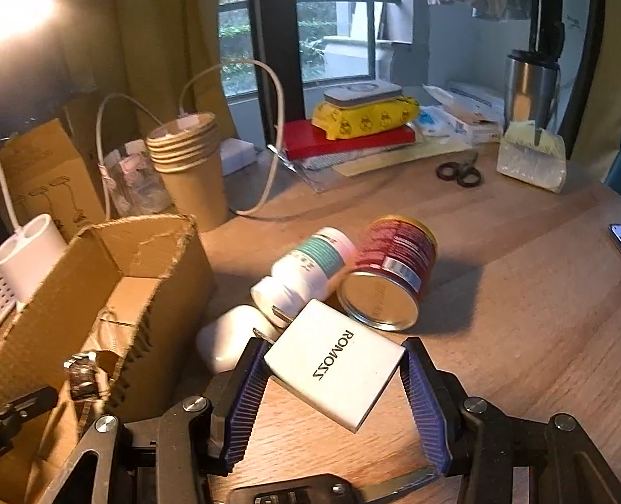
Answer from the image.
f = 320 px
[request] Work out how far point column 154, row 384 is from the camera's viewpoint. (in centimetres) Round it. Answer in JSON.
[reply] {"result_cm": 16}
[request] depth of point column 507, row 379
(in centimetres) Round it. Answer in JSON.
[reply] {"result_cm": 17}
[request] Quick one: depth of point column 404, row 404 (centimetres)? Round it. Answer in JSON.
[reply] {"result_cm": 17}
[request] What distance separates point column 355, row 355 from the camera (centimetres)? Round it. Answer in JSON.
[reply] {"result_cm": 10}
